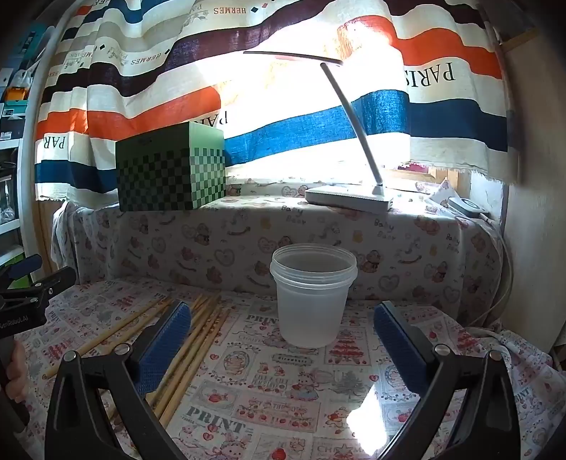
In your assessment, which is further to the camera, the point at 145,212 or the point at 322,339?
the point at 145,212

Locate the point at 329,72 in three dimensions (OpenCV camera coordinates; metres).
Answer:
(0.074, -0.252, 0.279)

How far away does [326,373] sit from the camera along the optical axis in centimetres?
19.1

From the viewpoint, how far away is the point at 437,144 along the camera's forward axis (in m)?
0.282

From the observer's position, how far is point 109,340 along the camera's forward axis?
0.640 feet

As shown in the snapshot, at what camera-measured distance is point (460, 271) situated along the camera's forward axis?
26.8 centimetres

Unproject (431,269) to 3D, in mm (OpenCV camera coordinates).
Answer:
(239, 61, 291)

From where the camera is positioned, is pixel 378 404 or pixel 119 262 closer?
pixel 378 404

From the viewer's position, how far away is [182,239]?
34.4cm

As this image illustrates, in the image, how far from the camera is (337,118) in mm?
348

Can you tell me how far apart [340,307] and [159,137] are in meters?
0.343

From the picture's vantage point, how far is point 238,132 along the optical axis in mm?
418

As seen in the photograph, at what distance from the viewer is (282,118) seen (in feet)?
1.251

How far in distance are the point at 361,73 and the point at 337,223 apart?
23.4 centimetres

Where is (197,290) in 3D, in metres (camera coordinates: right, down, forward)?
(-0.149, 0.104, 0.353)

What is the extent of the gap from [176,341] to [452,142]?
402 mm

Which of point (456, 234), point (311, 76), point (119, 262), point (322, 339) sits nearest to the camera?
point (322, 339)

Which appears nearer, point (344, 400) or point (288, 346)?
point (344, 400)

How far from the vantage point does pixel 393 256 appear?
0.298m

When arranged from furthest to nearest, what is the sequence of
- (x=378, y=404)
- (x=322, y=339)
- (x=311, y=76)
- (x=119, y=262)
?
(x=119, y=262) → (x=311, y=76) → (x=322, y=339) → (x=378, y=404)

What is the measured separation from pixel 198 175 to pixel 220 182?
8.6 centimetres

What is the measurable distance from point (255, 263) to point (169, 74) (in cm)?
39.9

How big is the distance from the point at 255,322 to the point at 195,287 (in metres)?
0.144
